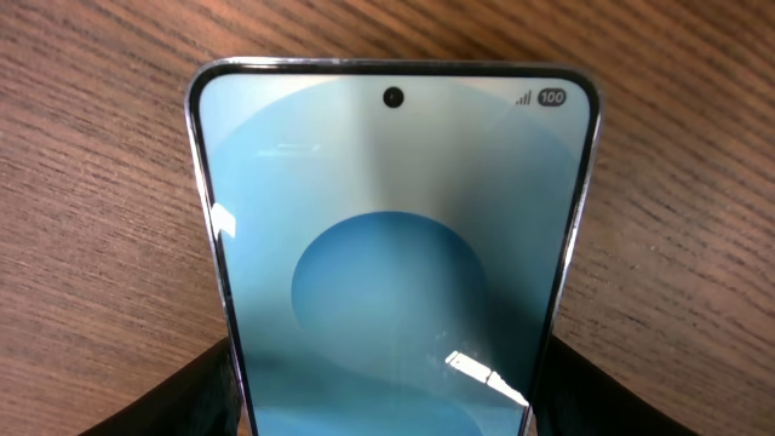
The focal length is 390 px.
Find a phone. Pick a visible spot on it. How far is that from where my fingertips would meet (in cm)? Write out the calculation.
Where the fingertips would meet: at (383, 358), depth ≈ 9.5 cm
Phone: at (391, 170), depth ≈ 7.1 cm
Forward = object depth − fingertip depth = 7.1 − 9.5 = -2.4 cm
Right of the fingertips ≈ 0.2 cm
Down from the fingertips ≈ -4.3 cm
Straight-line distance = √(forward² + right² + down²) = √((-2.4)² + 0.2² + (-4.3)²) = 4.9 cm
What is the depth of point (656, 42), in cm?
7.0
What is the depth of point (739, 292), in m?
0.09
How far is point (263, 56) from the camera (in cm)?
6.9
